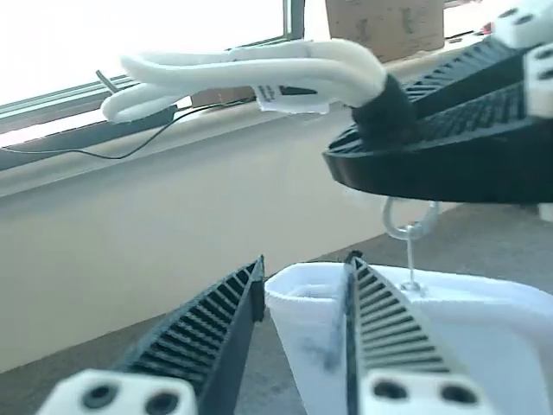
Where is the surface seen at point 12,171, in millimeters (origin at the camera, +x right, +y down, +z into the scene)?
(-304, -42, 452)

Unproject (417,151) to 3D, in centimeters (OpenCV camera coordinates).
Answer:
(3.6, -1.4, 10.1)

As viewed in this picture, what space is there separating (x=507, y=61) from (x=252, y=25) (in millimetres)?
815

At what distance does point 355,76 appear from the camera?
107 millimetres

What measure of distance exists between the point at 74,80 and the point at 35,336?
0.553 meters

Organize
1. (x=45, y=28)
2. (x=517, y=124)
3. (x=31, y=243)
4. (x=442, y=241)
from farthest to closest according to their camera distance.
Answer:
(x=45, y=28) > (x=442, y=241) > (x=31, y=243) > (x=517, y=124)

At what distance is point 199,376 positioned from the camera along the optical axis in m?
0.084

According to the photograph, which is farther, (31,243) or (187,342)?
(31,243)

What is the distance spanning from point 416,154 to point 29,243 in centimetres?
54.6

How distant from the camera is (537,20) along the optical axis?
0.359 ft

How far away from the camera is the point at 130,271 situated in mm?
559

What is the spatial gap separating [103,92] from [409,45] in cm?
63.1

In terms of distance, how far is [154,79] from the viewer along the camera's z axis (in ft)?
0.346

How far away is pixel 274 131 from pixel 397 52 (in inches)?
9.23

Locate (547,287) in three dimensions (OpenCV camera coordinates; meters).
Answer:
(0.313, 0.092, 0.452)

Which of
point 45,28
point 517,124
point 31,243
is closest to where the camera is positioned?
point 517,124

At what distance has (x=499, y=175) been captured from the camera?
91mm

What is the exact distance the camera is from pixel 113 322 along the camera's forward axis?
0.573 metres

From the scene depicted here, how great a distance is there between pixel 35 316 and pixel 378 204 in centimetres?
52.7

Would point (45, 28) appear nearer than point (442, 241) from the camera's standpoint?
No

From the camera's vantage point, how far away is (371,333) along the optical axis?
9.4 centimetres

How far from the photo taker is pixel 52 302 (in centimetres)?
54.2

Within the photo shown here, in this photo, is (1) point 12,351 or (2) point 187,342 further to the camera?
(1) point 12,351
